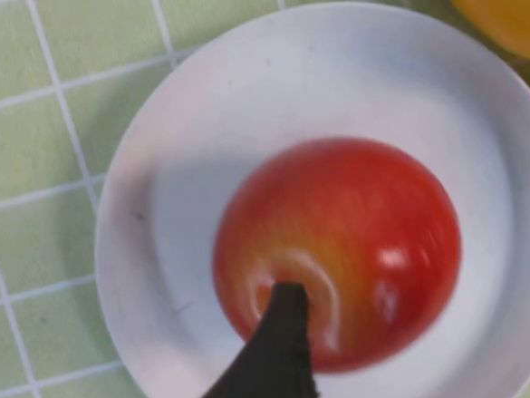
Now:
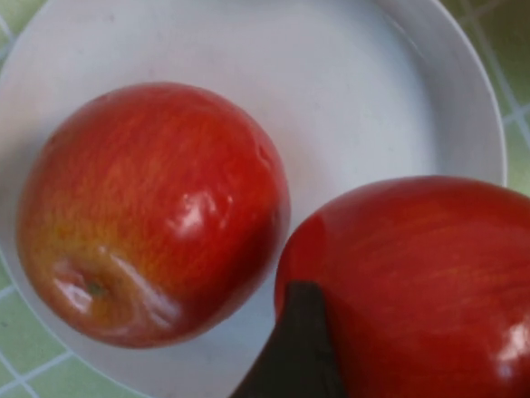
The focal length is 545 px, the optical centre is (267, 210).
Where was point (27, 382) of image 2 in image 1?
[40, 389]
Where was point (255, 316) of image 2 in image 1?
hidden
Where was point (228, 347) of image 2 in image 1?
hidden
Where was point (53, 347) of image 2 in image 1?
[86, 357]
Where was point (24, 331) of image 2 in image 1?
[61, 332]
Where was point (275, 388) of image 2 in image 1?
on the gripper
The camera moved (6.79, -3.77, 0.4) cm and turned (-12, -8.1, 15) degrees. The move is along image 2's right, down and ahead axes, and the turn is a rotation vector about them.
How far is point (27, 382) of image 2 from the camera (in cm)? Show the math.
In image 1: (40, 389)
Lens distortion: small
Corrected for the turn = (40, 389) rotated by (12, 8.1, -15) degrees = (169, 303)
Disparity in x = 169 - 27 = 142 px
Pixels from centre = 169 - 267 = -98 px
Depth = (focal length * move right - pixels from centre * move ahead) / disparity = (545 * 6.79 - (-98) * 0.4) / 142 = (3700.55 - (-39.2)) / 142 = 3739.75 / 142 = 26.3 cm
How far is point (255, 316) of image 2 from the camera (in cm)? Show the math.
In image 1: hidden, so can't triangulate
Estimated depth: about 23.7 cm
